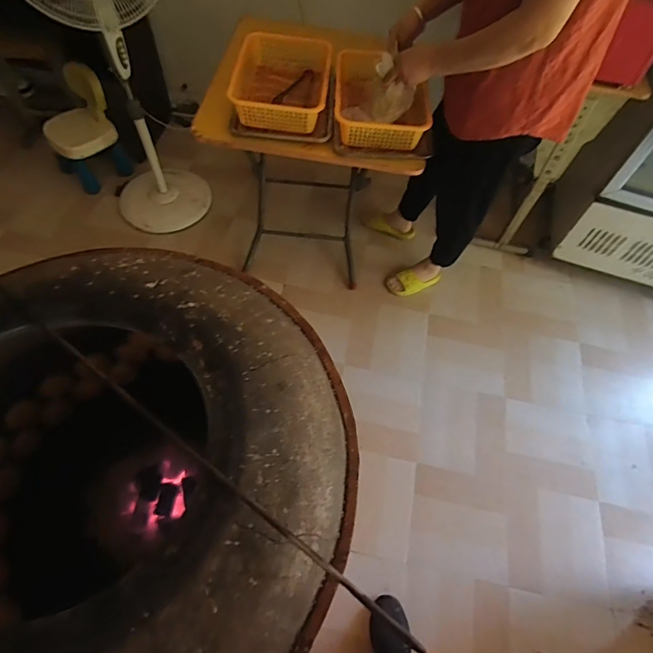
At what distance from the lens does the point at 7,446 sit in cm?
89.4

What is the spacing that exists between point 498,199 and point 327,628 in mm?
1839

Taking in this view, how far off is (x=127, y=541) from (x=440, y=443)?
0.995 metres

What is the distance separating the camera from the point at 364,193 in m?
2.142

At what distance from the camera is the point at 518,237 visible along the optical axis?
2002 mm

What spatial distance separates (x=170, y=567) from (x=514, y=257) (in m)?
1.935

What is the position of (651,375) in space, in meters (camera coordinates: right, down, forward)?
(1.358, 0.206, 1.798)

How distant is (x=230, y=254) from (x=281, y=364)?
1.307 metres

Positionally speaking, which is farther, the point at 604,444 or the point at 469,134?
the point at 604,444

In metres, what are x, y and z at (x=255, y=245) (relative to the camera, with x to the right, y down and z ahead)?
(-0.306, -0.349, 1.843)

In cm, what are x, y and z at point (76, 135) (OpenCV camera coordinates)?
(-113.1, -86.4, 194.8)

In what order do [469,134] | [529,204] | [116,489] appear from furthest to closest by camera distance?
[529,204]
[469,134]
[116,489]

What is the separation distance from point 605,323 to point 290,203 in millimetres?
1520

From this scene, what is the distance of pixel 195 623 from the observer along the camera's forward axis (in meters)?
0.460

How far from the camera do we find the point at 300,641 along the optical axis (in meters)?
0.522

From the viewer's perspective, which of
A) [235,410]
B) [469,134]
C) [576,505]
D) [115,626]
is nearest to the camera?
[115,626]

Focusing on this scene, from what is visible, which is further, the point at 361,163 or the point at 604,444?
the point at 604,444

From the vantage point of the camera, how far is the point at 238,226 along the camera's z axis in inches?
75.64

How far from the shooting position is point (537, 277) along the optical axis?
1.937 meters

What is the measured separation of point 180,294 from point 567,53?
966 millimetres

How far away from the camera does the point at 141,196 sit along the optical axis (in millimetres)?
1985

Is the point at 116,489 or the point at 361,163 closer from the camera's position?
the point at 116,489

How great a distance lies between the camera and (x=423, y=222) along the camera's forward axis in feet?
6.187
